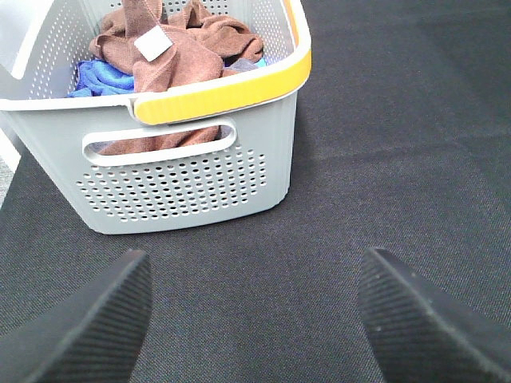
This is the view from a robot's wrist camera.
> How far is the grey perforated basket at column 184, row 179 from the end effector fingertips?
approximately 24.8 cm
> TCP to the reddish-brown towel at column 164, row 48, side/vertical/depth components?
9.6 cm left / 4.6 cm up / 37.2 cm forward
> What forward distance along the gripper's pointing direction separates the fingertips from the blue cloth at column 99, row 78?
approximately 39.1 cm
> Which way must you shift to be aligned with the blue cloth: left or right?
left
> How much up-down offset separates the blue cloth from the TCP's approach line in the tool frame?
1.0 cm up
